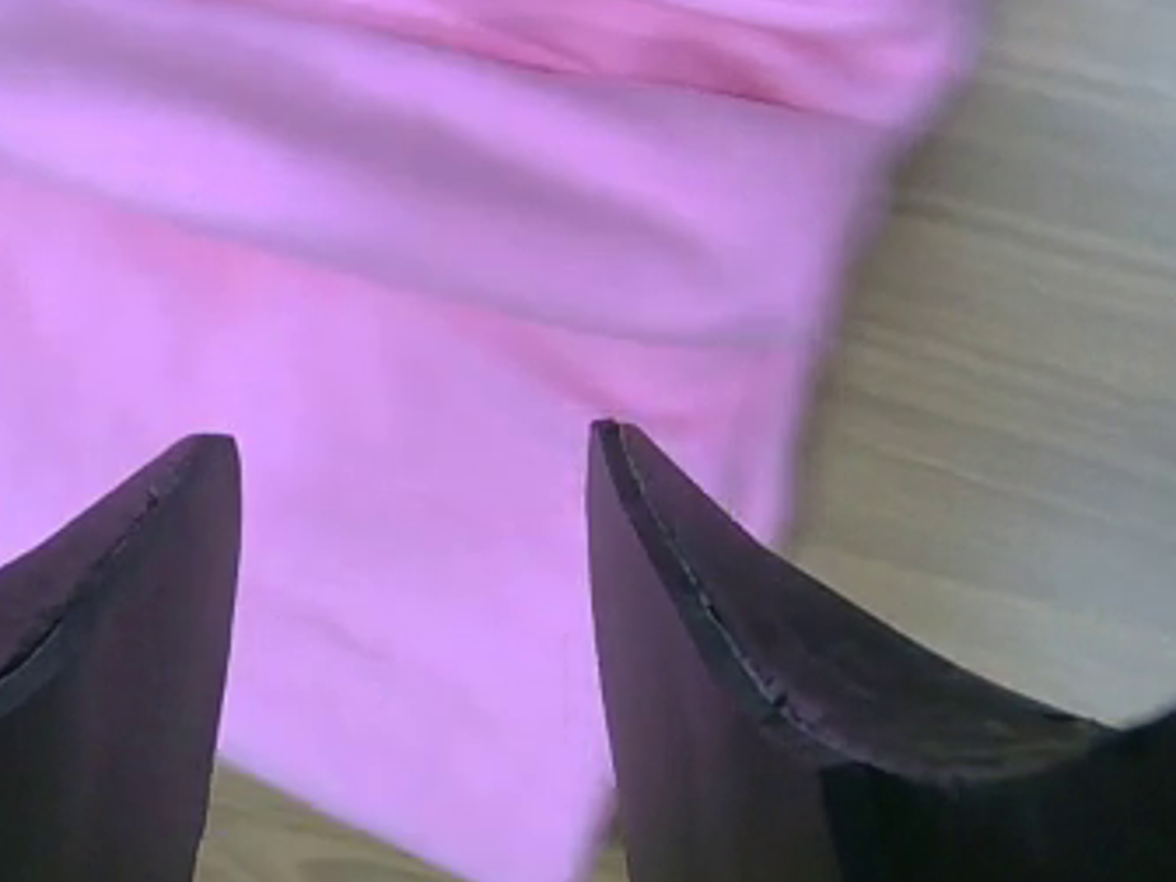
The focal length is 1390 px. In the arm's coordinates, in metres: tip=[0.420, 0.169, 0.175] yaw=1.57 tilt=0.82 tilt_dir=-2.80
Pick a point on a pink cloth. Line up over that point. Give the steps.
Pink cloth: at (208, 78)
Where the gripper would land: (604, 341)
Offset right in the picture ≈ -0.077 m
Offset up in the picture ≈ 0.045 m
Picture right, in the arm's axes = (cos(yaw), sin(yaw)) = (cos(1.57), sin(1.57)) = (0.001, 1.000)
Picture up, in the arm's axes = (-sin(yaw), cos(yaw)) = (-1.000, 0.001)
Move = offset right × picture right + offset up × picture up = -0.077 × (0.001, 1.000) + 0.045 × (-1.000, 0.001) = (-0.045, -0.077) m
New position = tip + move = (0.420, 0.169) + (-0.045, -0.077) = (0.375, 0.092) m
Length of the move = √((-0.045)² + (-0.077)²) = 0.089 m
Lined up before the move (within 0.02 m)? 0.089 ≥ 0.02, so no
